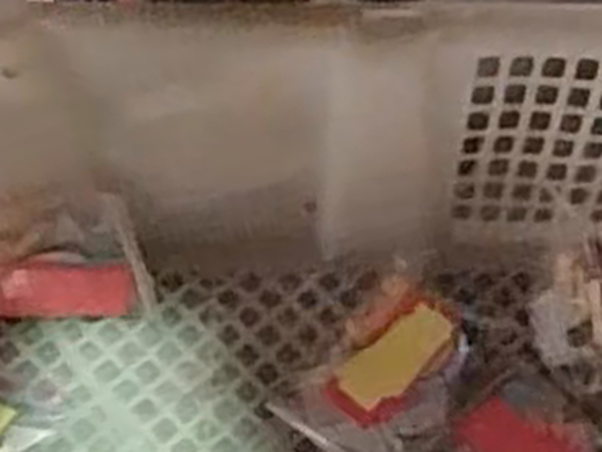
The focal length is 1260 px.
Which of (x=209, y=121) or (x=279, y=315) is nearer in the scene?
(x=209, y=121)

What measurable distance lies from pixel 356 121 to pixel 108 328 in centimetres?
16.8

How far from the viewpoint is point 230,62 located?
0.529 m

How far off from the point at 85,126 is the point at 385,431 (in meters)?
0.195

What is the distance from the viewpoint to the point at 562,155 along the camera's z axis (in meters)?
0.585

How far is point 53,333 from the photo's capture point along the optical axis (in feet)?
2.045

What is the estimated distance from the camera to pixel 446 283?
635mm

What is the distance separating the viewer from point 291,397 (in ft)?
1.979

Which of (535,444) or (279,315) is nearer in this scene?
(535,444)

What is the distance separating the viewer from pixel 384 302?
621 millimetres

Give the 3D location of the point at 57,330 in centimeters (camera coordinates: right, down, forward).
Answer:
(-12.0, 5.2, 62.3)

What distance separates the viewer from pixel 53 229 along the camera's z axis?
59.7 centimetres

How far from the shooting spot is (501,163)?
0.593 m

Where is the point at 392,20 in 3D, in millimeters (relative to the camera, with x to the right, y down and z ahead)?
(37, -82, 508)

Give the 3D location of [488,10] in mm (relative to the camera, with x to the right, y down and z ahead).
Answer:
(75, -86, 508)

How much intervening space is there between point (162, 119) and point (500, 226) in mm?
182

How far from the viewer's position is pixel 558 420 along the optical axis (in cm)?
58.2

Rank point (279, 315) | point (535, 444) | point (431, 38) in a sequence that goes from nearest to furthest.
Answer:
1. point (431, 38)
2. point (535, 444)
3. point (279, 315)

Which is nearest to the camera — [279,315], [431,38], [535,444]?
[431,38]

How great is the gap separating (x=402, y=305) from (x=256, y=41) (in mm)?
164

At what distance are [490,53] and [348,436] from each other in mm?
188

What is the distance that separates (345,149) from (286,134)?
0.094ft
